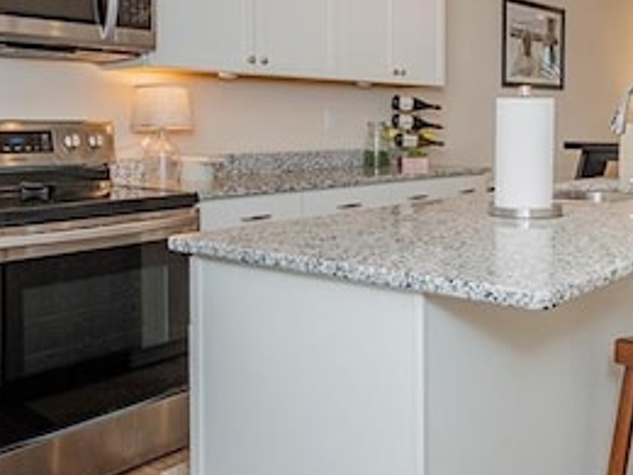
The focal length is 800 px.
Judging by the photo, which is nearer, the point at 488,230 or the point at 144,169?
the point at 488,230

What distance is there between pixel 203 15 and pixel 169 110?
1.36 ft

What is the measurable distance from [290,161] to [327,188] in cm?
62

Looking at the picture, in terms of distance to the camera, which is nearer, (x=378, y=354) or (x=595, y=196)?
(x=378, y=354)

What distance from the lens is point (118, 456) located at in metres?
2.83

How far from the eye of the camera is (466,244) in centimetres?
160

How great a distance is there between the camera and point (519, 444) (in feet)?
5.39

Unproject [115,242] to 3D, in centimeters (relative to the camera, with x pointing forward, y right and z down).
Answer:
(273, -65, 1)

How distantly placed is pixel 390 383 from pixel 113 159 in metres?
2.22

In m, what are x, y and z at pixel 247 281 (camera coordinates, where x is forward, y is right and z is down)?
(1.69, -0.14, 0.09)

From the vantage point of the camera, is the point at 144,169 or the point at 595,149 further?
the point at 595,149

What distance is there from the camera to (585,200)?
243 cm

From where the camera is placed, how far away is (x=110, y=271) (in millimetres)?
2746

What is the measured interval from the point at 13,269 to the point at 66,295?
199mm

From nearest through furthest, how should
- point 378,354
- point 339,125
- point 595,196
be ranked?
1. point 378,354
2. point 595,196
3. point 339,125

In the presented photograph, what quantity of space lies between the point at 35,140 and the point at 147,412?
1.09 metres

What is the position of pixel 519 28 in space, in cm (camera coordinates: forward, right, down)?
(553, 147, -152)

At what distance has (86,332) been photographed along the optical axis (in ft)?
8.86

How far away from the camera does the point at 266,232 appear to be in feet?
5.99

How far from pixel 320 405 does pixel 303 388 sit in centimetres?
5

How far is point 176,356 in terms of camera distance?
3001mm

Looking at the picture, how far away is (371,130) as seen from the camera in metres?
4.56

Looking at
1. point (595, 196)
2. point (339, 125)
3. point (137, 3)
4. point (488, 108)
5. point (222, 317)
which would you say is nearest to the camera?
point (222, 317)
